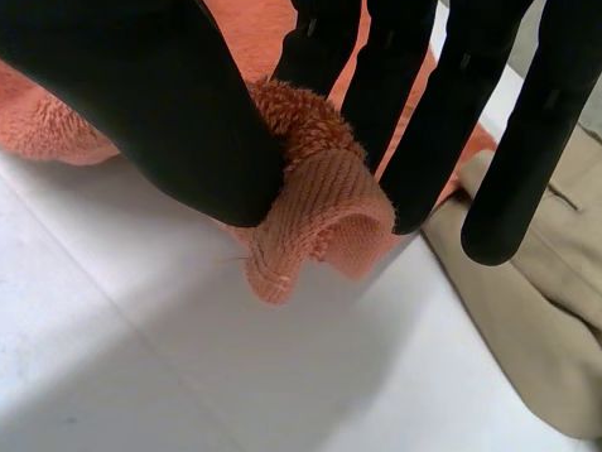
From the camera's point of view, is the spot at pixel [323, 429] more than 4in away?
a) Yes
b) No
a
Relative to the camera, is the spot at pixel [11, 376] nearer than the spot at pixel [114, 179]?
a) No
b) Yes
b
Which is more close to camera, the spot at pixel [280, 369] or the spot at pixel [453, 135]?
a) the spot at pixel [453, 135]
b) the spot at pixel [280, 369]
a
Looking at this photo, what's the depth of the spot at pixel [44, 181]?
a) 7.5in
b) 1.9in
c) 3.8in
a
The spot at pixel [323, 429] from the spot at pixel [280, 369], distance?
a) 0.5in
b) 0.2in
c) 0.1in
d) 1.1in
d
Please determine how far apart the spot at pixel [114, 179] and the spot at pixel [453, 135] are.
a) 2.5in
b) 0.5in
c) 1.2in
d) 5.4in
d
Estimate the camera's range to the spot at pixel [102, 217].
a) 3.3in
b) 5.0in
c) 7.6in
d) 11.5in
c
